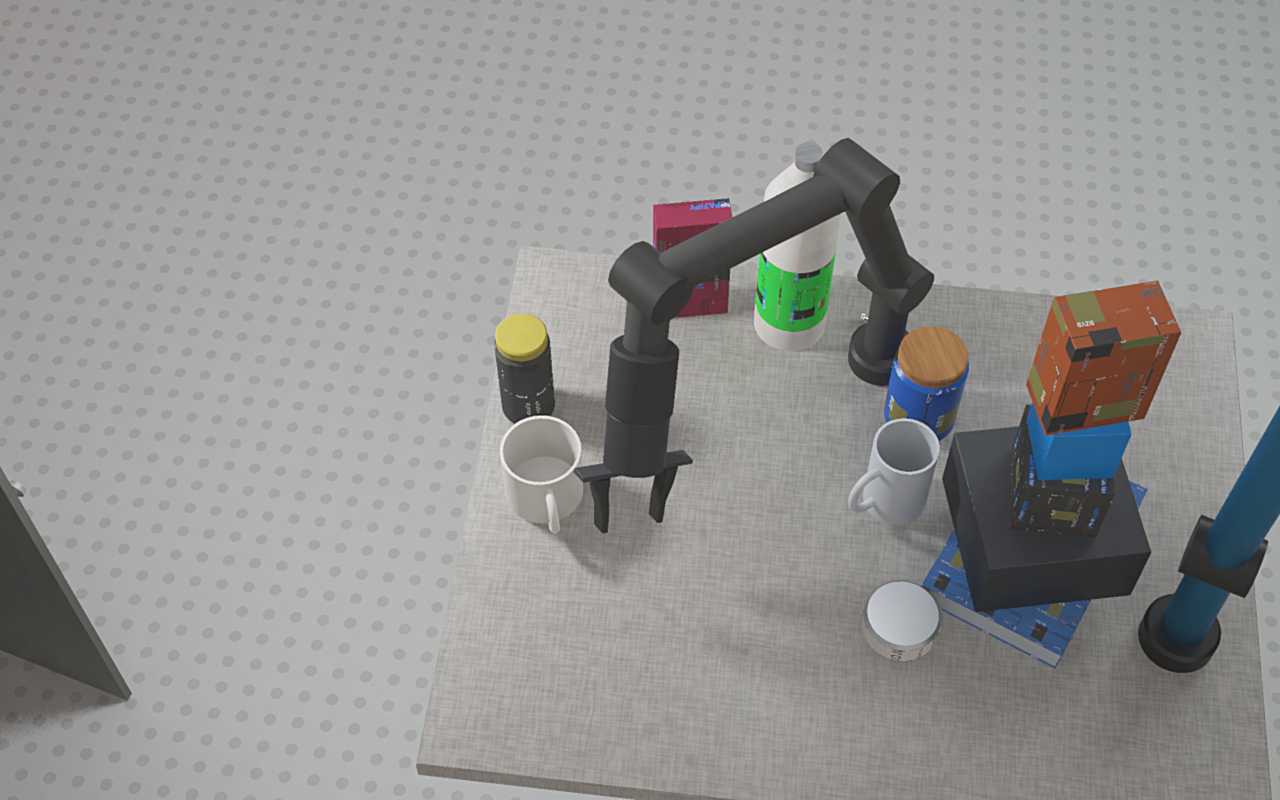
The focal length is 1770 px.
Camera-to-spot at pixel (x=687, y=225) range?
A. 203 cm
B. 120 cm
A. 203 cm
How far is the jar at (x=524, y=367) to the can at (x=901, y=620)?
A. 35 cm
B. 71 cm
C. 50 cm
C. 50 cm
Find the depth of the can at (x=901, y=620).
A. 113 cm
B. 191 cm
B. 191 cm
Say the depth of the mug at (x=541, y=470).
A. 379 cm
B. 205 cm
B. 205 cm
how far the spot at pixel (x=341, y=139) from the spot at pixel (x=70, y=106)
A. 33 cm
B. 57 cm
B. 57 cm
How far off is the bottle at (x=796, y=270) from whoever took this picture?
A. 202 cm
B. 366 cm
A. 202 cm
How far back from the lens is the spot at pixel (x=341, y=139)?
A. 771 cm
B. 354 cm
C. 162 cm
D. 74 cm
B. 354 cm
